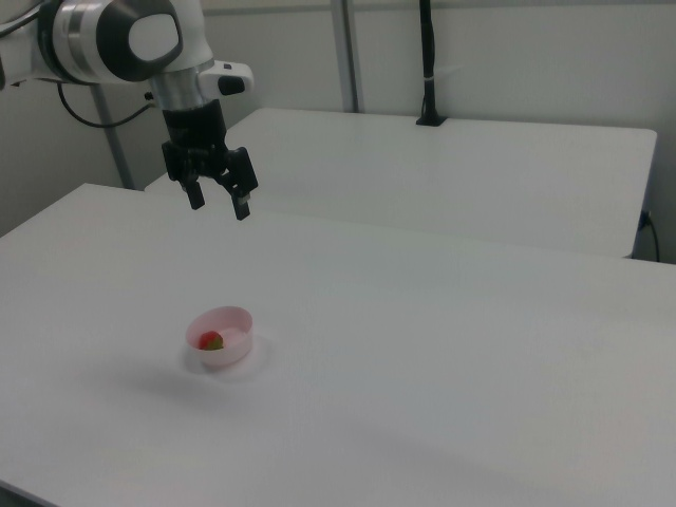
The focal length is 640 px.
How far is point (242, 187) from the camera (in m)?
0.855
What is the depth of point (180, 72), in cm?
78.4
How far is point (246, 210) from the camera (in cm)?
89.6
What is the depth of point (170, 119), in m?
0.829
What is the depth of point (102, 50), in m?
0.684
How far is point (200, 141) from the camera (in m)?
0.837
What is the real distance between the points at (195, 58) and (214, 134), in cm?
10.1
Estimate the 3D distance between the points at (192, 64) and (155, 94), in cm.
6.5
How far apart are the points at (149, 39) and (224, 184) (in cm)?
22.4
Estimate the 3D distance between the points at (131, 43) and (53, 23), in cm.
10.0
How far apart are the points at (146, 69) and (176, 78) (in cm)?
7.2
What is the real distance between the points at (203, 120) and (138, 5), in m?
0.168
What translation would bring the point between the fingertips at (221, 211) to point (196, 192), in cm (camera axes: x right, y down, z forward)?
-3.8, -2.9, 1.3
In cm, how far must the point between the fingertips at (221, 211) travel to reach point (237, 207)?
5.4
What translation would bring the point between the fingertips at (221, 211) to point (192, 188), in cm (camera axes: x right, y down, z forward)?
-4.3, -3.4, 0.5
